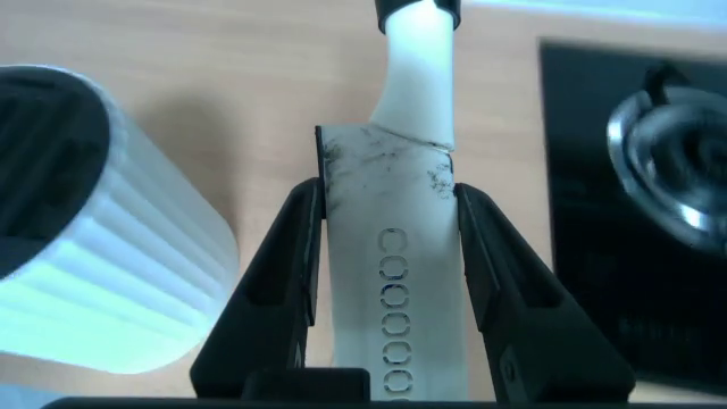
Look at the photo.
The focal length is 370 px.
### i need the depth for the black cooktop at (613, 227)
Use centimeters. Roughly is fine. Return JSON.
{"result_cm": 37}

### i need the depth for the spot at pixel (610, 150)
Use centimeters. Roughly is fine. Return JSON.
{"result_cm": 41}

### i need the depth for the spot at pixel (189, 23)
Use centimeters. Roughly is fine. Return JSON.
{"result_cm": 54}

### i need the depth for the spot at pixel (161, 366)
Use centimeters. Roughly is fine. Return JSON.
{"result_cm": 32}

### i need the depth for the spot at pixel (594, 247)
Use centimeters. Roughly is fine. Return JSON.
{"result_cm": 37}

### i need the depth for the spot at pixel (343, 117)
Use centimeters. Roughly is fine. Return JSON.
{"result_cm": 46}

